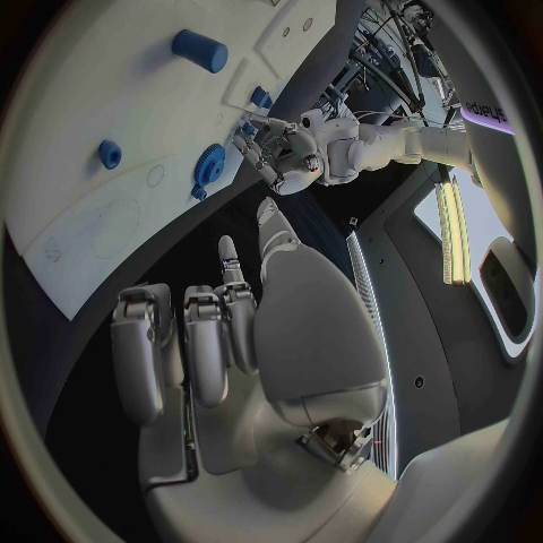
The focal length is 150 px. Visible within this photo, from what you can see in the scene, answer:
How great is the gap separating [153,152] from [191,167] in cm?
8.0

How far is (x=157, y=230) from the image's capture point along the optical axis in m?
0.192

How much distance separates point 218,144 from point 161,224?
0.427 feet

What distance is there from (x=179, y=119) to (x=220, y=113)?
0.067 metres

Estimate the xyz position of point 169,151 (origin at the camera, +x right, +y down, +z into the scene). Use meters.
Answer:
(-0.102, -0.100, 0.121)

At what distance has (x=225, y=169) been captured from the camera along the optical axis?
0.287 metres

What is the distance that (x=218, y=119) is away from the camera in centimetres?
15.5

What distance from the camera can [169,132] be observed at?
0.345 feet

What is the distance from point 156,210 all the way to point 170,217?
0.043 meters

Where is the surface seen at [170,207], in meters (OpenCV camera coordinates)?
(-0.143, -0.075, 0.192)

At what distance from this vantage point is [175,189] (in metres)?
0.177

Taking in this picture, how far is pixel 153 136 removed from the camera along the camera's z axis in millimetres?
91

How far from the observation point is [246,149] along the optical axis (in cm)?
21.9

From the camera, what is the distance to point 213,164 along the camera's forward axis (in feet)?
0.654

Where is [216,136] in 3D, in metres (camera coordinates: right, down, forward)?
(-0.072, -0.154, 0.179)

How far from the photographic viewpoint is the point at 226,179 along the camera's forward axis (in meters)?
0.334

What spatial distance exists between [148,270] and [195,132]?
0.226 metres
